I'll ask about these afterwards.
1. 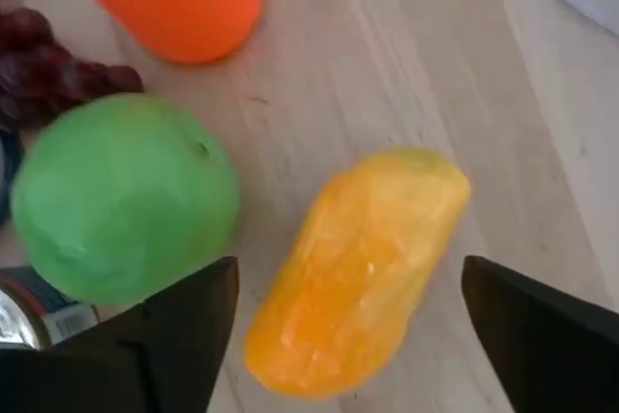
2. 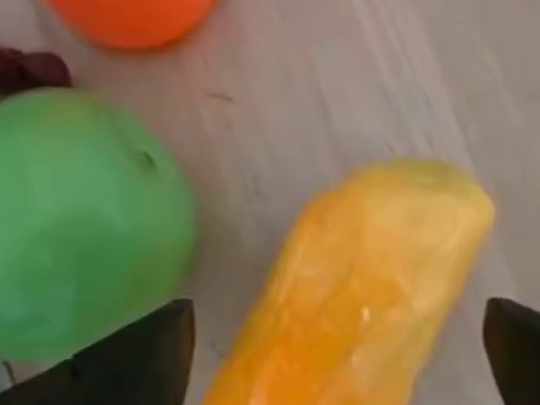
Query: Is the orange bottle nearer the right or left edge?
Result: Left.
